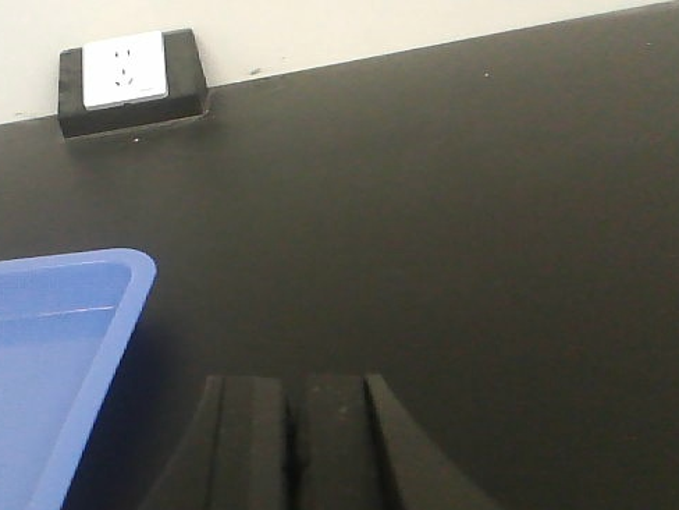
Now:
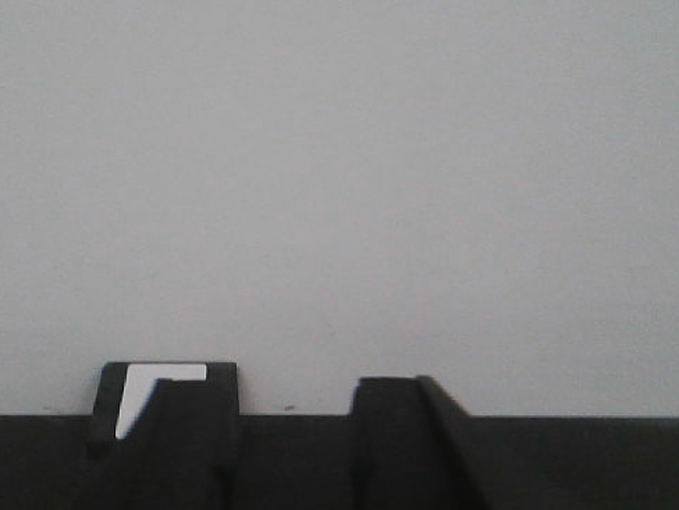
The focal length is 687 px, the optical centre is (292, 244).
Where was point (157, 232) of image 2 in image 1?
out of view
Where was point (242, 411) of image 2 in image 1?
[209, 84]
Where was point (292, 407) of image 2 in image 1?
[259, 70]
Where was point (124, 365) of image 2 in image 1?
[78, 49]
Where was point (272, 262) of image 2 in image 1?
out of view
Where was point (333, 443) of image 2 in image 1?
[302, 87]
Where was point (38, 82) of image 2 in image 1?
out of view
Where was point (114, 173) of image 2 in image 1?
out of view
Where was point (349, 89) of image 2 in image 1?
out of view
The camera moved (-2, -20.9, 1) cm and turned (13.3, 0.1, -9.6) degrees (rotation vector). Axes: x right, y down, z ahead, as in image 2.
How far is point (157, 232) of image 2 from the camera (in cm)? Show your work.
Match in image 1: out of view, so can't triangulate
Estimated depth ≈ 76.1 cm
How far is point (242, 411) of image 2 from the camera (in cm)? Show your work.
Match in image 1: (209, 84)
Lens distortion: small
With the camera's turn undone = (209, 84) rotated by (-13.3, -0.1, 9.6) degrees = (224, 234)
Shift in y = 234 − 411 = -177 px
Pixels from centre = 234 − 244 = -10 px
Depth = (focal length × move down − pixels from centre × move ahead) / shift = (687 × (-20.9) − (-10) × 1) / (-177) = (-14358.3 − (-10)) / (-177) = -14348.3 / (-177) = 81.1 cm
